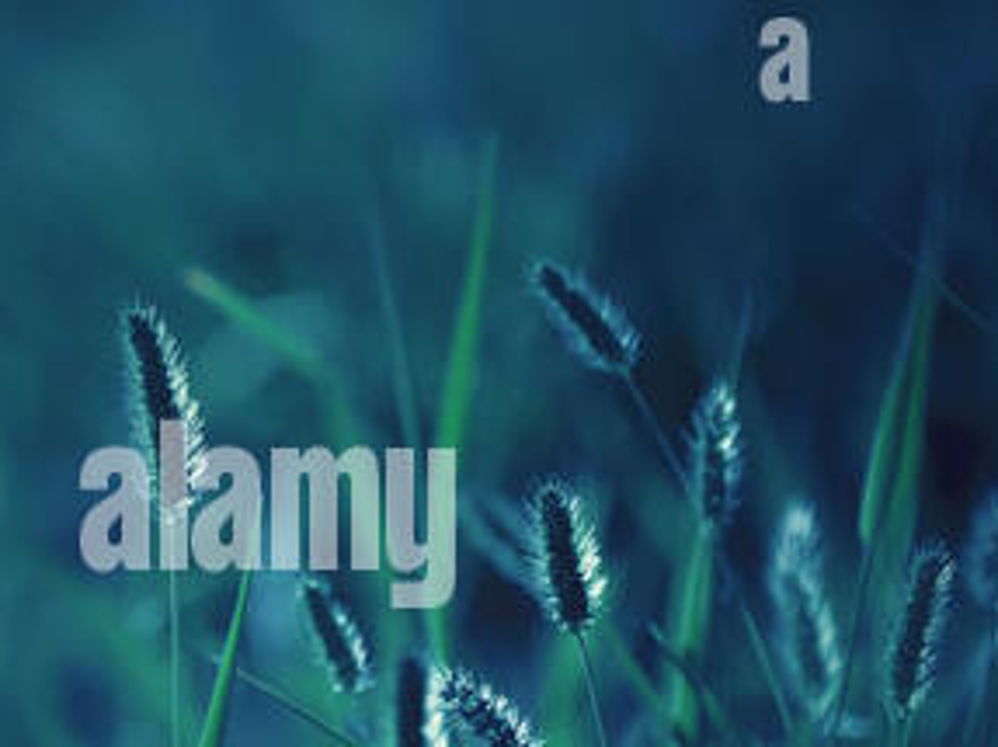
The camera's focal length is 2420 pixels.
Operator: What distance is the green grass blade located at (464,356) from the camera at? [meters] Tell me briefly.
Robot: Looks like 0.534 metres.
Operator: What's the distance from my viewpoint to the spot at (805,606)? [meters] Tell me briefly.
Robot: Estimated at 0.494 metres.
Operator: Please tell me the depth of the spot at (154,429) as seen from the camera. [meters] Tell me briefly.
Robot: Somewhere near 0.443 metres.
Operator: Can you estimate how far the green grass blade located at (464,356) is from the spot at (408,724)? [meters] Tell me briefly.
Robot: It comes to 0.121 metres.
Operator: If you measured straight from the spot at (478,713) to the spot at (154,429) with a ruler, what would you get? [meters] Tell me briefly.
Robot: Best guess: 0.078 metres.
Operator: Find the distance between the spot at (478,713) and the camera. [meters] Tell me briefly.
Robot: Looks like 0.436 metres.
